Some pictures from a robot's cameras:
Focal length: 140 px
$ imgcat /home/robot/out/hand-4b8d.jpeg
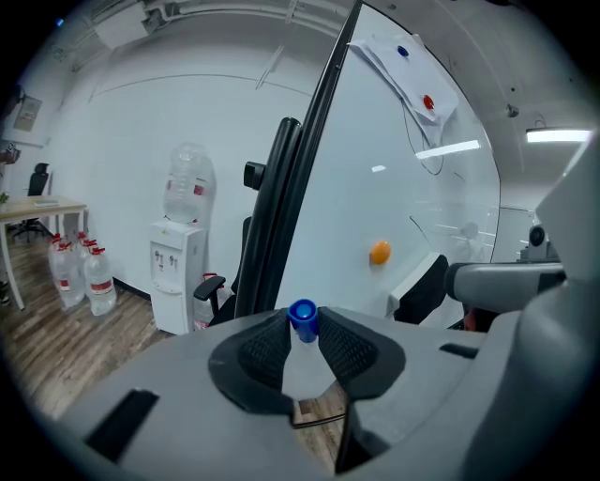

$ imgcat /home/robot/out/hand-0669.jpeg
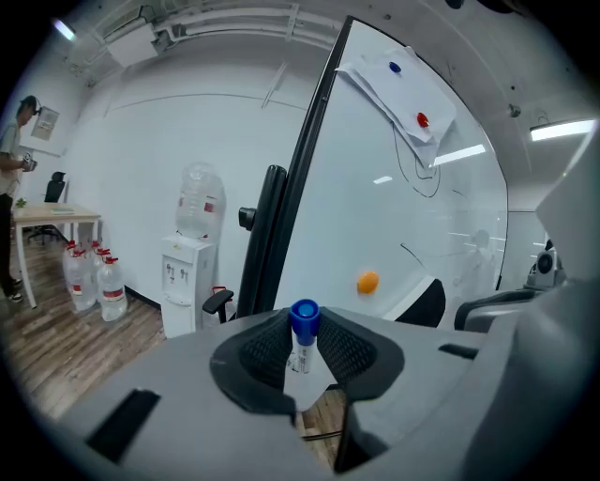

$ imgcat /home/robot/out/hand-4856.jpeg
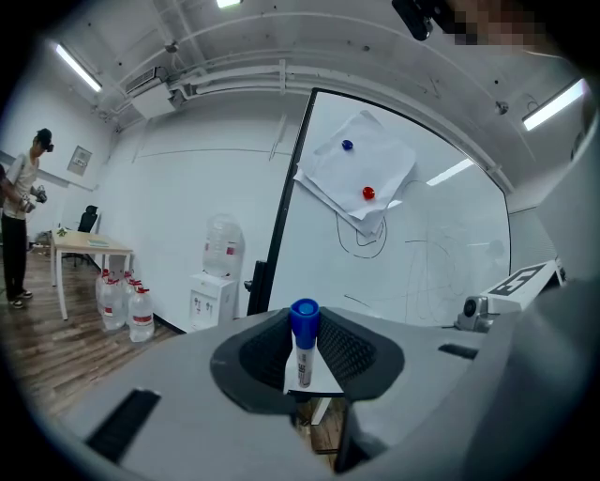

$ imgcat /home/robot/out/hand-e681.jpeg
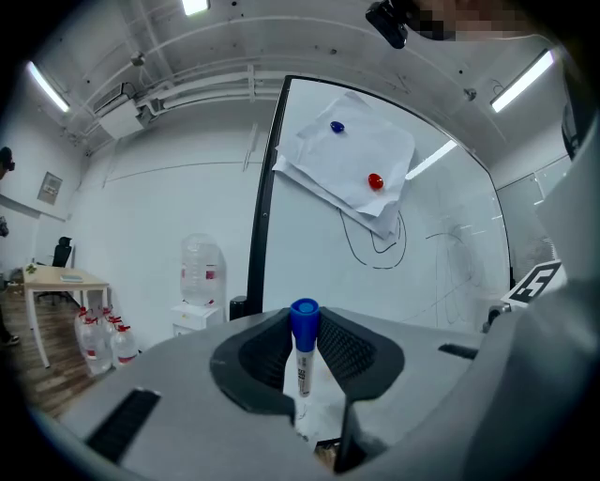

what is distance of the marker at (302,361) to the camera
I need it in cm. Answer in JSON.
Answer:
{"value_cm": 10.3}
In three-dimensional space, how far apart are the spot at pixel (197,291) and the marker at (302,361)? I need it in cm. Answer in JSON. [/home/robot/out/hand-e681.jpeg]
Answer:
{"value_cm": 103.7}
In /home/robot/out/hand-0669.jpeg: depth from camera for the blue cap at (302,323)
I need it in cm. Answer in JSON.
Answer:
{"value_cm": 9.6}
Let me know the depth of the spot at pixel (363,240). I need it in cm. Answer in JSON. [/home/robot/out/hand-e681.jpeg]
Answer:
{"value_cm": 20.1}
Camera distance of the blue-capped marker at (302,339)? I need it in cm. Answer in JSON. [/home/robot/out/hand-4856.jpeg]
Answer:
{"value_cm": 10.0}
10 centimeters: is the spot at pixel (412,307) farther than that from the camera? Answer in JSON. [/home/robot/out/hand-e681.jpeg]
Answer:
{"value": true}
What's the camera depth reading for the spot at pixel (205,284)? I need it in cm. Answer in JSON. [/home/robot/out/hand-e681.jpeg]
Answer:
{"value_cm": 84.1}
